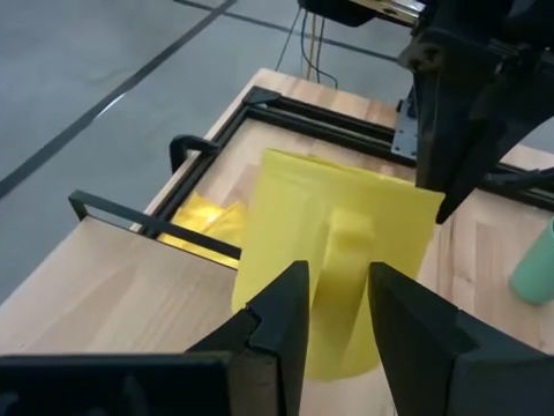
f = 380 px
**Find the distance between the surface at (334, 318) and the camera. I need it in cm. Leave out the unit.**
12.0

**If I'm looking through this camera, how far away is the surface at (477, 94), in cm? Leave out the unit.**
15.3

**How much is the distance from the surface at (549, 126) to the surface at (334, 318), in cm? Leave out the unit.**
268.0

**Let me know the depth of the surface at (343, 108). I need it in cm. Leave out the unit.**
77.1

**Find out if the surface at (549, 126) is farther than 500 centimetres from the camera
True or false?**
false

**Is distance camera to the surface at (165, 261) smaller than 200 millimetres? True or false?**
false

